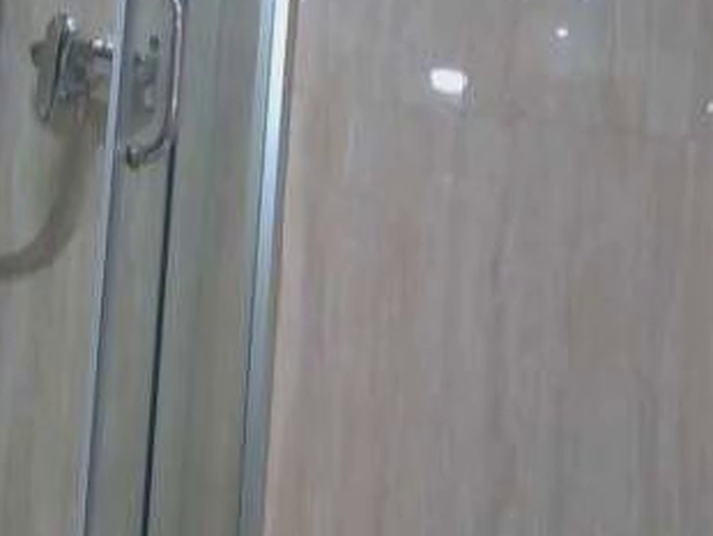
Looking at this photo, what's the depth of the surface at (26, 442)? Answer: From where the picture was taken, the surface at (26, 442) is about 48.3 inches away.
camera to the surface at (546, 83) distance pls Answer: Seen from the camera, the surface at (546, 83) lies at a depth of 47.2 inches.
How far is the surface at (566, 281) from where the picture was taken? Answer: As far as I can tell, the surface at (566, 281) is 46.1 inches from the camera.
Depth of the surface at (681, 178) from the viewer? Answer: The z-distance from the camera to the surface at (681, 178) is 45.8 inches.
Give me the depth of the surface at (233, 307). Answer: The photo places the surface at (233, 307) at a depth of 46.0 inches.
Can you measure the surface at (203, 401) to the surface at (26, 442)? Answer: The surface at (203, 401) and the surface at (26, 442) are 12.7 inches apart.
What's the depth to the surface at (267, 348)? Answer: The surface at (267, 348) sits 47.3 inches from the camera.
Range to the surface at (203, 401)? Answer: The surface at (203, 401) sits 43.4 inches from the camera.
